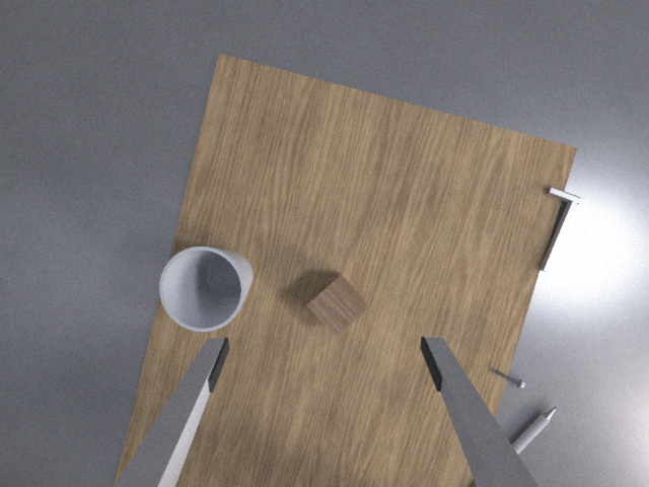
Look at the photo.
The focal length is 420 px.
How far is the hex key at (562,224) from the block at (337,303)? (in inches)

9.6 inches

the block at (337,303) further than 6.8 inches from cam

yes

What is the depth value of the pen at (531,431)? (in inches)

17.4 inches

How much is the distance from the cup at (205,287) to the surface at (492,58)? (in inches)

14.8 inches

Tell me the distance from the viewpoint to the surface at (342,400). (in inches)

17.9 inches

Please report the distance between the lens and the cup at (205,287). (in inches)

17.2 inches

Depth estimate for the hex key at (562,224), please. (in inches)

16.9 inches

